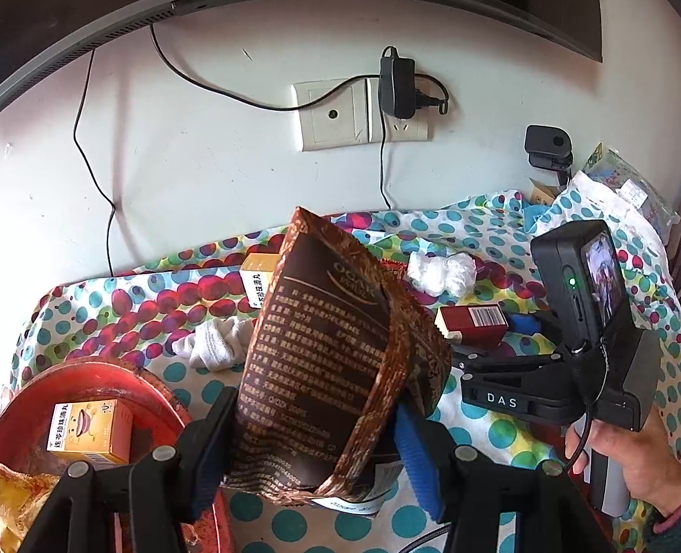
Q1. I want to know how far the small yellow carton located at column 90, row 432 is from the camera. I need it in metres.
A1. Roughly 0.169m.

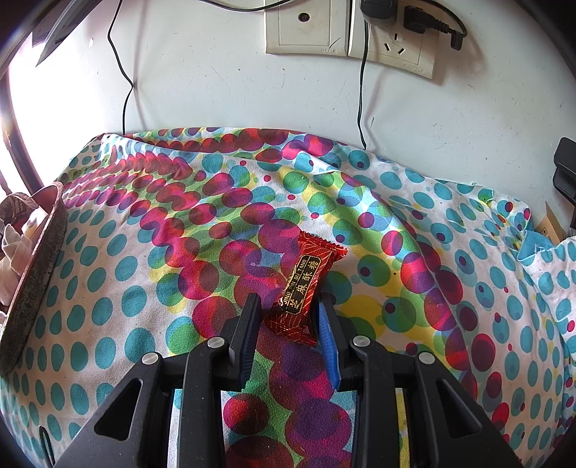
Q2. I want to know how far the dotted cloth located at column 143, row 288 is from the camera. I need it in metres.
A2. Roughly 0.132m.

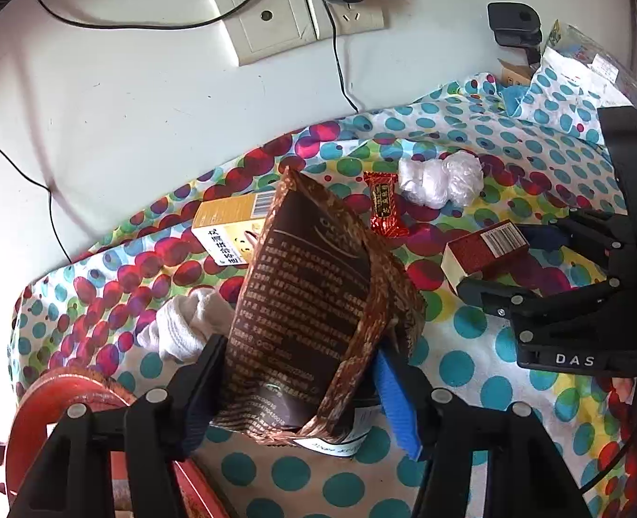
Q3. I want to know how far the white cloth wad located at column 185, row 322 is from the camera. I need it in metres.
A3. Roughly 0.174m.

